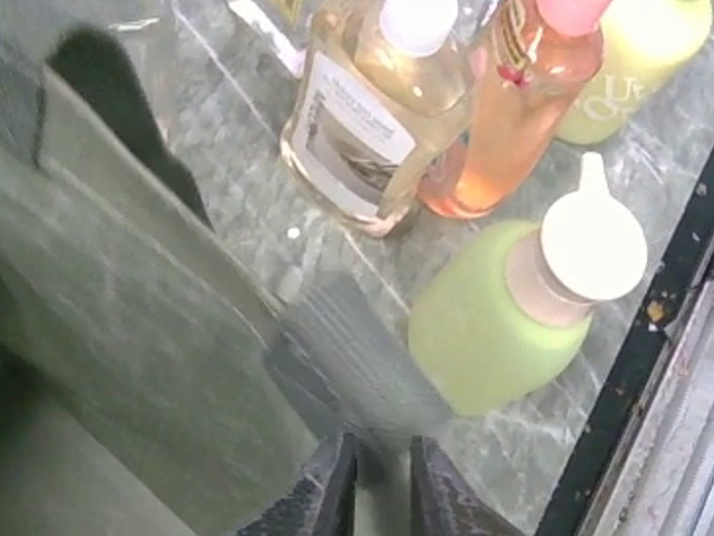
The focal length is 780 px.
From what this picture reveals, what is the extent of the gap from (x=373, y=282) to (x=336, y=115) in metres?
0.122

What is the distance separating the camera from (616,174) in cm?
56.0

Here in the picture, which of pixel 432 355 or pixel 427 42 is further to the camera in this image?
pixel 432 355

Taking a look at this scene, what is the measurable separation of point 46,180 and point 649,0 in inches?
14.99

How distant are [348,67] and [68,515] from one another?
270 millimetres

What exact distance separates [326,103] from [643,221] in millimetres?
268

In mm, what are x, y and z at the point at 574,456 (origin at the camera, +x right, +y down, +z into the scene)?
(143, 124, 493)

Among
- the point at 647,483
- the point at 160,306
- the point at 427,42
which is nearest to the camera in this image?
the point at 160,306

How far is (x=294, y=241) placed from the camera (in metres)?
0.487

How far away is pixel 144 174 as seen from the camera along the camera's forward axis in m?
0.161

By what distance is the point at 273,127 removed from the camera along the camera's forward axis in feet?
1.678

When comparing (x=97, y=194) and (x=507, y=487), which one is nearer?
(x=97, y=194)

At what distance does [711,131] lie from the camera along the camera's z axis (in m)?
0.596

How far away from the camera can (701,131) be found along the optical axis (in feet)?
1.950

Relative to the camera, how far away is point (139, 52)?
0.347 metres

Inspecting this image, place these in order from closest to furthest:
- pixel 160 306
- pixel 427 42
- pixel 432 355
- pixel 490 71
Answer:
pixel 160 306 < pixel 427 42 < pixel 490 71 < pixel 432 355

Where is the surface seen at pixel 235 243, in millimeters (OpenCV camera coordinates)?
(-73, -14, 478)

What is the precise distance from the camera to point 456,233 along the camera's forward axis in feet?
1.688

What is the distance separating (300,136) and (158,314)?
0.268 m

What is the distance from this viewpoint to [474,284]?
374mm

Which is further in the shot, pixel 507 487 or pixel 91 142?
pixel 507 487

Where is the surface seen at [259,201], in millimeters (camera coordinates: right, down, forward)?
(-60, -40, 491)

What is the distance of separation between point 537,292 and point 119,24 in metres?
0.205
